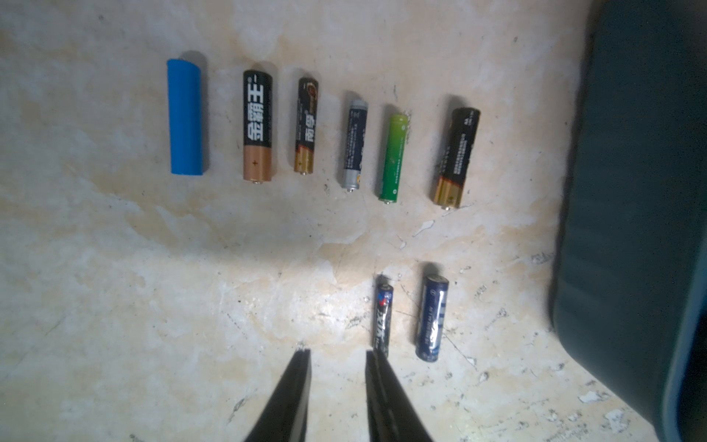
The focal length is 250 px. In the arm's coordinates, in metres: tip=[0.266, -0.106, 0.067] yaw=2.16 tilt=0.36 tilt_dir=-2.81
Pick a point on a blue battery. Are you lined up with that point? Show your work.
Blue battery: at (182, 71)
Spot straight below the gripper: (336, 298)
Gap right in the image ~ -0.071 m
Gap up in the image ~ 0.112 m
Image right, in the arm's axes = (cos(yaw), sin(yaw)) = (cos(2.16), sin(2.16)) = (-0.556, 0.831)
Image up, in the arm's axes = (-sin(yaw), cos(yaw)) = (-0.831, -0.556)
Move = gap right * image right + gap up * image up = -0.071 * (-0.556, 0.831) + 0.112 * (-0.831, -0.556) = (-0.054, -0.121) m
Goal = tip + move = (0.266, -0.106) + (-0.054, -0.121) = (0.212, -0.227) m
Distance to move = sqrt((-0.054)**2 + (-0.121)**2) = 0.133 m
Lined up (within 0.02 m)? 0.133 >= 0.02, so no
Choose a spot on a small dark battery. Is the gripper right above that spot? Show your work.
Small dark battery: at (384, 302)
Spot straight below the gripper: (336, 298)
Gap right in the image ~ 0.027 m
Gap up in the image ~ 0.000 m
Image right, in the arm's axes = (cos(yaw), sin(yaw)) = (cos(2.16), sin(2.16)) = (-0.556, 0.831)
Image up, in the arm's axes = (-sin(yaw), cos(yaw)) = (-0.831, -0.556)
Move = gap right * image right + gap up * image up = 0.027 * (-0.556, 0.831) + 0.000 * (-0.831, -0.556) = (-0.015, 0.022) m
Goal = tip + move = (0.266, -0.106) + (-0.015, 0.022) = (0.251, -0.084) m
Distance to move = sqrt((-0.015)**2 + 0.022**2) = 0.027 m
Lined up (within 0.02 m)? 0.027 >= 0.02, so no
